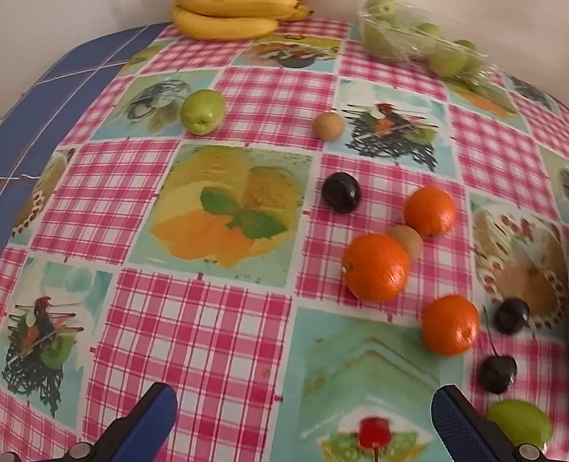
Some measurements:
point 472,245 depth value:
0.198 m.
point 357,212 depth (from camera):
0.211 m.
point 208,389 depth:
0.152 m.
